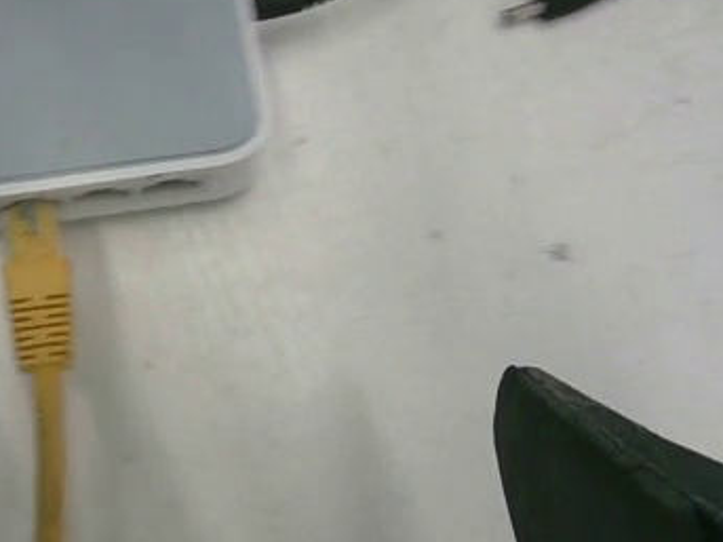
Of the two, pixel <116, 538> and pixel <635, 146>, the one nearest the camera is pixel <116, 538>.
From the lens, pixel <445, 515> is about 21.8 centimeters away.
Looking through the camera, pixel <36, 24> is about 17.9 centimeters away.
Of pixel <580, 486> and pixel <218, 34>, the one sitting further away is pixel <218, 34>.
Pixel <378, 416> sits 21.6 centimeters from the camera.
Going straight from pixel <378, 416> to pixel <36, 24> covers 11.5 centimeters.
Pixel <445, 515> and pixel <218, 34> sit about 12.1 centimeters from each other.
